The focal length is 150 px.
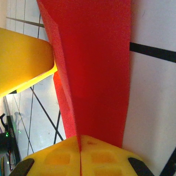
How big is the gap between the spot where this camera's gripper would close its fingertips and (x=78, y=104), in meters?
0.03

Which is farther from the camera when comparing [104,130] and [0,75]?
[104,130]

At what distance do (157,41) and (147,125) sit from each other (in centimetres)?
3.7

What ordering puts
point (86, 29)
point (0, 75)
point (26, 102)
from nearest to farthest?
1. point (0, 75)
2. point (86, 29)
3. point (26, 102)

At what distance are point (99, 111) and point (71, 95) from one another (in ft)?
0.07

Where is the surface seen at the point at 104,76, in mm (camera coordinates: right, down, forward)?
(9, -6, 83)

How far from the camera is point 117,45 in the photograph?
0.08 meters

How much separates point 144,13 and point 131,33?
10mm

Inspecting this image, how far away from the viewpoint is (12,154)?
0.39 meters

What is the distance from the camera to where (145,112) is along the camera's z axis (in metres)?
0.07

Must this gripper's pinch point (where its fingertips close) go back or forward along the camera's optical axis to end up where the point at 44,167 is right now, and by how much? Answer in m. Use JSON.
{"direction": "back", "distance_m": 0.036}

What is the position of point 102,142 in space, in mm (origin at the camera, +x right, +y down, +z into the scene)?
(8, 29, 78)

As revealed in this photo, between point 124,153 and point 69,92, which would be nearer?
point 124,153

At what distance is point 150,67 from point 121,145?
0.04 metres

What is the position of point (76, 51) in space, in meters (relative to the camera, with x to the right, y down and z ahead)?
(-0.007, -0.022, 0.089)

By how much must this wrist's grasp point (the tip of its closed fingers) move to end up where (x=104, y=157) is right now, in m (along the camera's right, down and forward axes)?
(0.013, -0.001, -0.022)

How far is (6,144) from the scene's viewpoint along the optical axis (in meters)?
0.40

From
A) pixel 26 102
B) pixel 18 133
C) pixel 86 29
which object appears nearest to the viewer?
pixel 86 29

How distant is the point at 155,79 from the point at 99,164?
0.04 metres

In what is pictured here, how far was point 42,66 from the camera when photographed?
0.248 feet

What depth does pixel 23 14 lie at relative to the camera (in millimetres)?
271

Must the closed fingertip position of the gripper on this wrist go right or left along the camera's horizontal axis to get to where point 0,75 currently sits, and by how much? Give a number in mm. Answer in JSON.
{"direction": "left", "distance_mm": 33}

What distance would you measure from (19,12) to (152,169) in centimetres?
35.8

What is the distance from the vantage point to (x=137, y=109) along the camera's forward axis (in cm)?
7.3

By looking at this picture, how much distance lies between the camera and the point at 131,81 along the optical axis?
75mm

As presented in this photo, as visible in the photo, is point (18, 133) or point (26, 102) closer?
point (26, 102)

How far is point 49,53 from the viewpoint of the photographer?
7.8 cm
